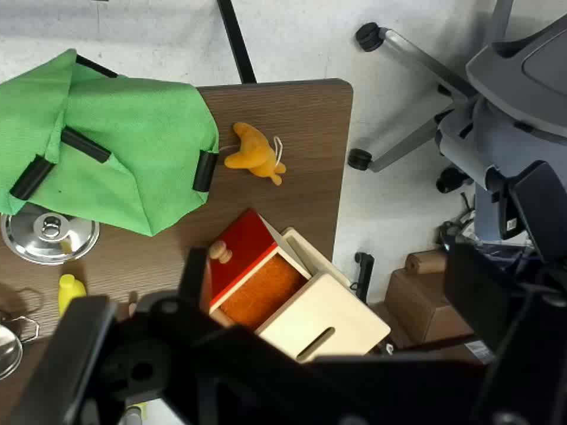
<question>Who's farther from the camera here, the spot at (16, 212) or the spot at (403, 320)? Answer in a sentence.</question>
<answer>It's the spot at (403, 320).</answer>
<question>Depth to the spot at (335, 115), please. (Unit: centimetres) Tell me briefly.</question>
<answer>Estimated at 50.9 cm.</answer>
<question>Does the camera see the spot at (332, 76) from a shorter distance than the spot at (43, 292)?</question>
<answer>Nope.</answer>
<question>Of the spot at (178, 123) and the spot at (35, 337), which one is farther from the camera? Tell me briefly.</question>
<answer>Looks like the spot at (35, 337).</answer>
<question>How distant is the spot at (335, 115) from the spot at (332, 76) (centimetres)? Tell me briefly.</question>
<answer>Straight line: 83.5 cm.</answer>
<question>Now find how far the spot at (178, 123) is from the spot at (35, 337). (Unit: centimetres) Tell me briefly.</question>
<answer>About 32.2 cm, straight-line.</answer>
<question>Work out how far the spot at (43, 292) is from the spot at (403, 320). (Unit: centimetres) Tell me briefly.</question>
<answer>About 151.4 cm, straight-line.</answer>
